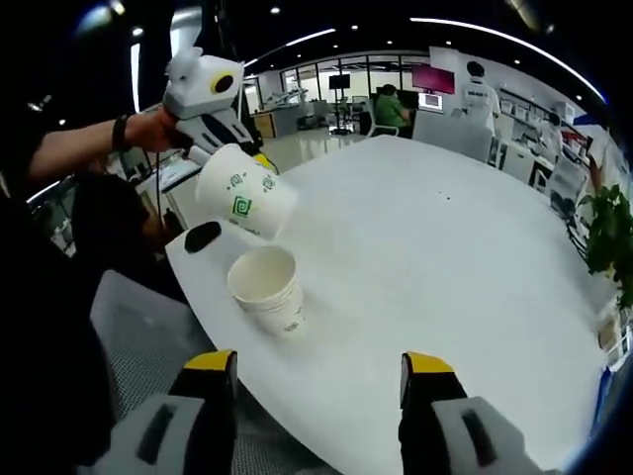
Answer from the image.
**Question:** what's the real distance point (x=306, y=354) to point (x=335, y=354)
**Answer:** Around 38 mm.

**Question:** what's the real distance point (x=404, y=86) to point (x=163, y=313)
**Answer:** Around 5359 mm.

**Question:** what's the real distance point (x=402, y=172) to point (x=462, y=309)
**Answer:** Around 499 mm.

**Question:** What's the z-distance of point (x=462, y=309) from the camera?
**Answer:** Looks like 253 mm.

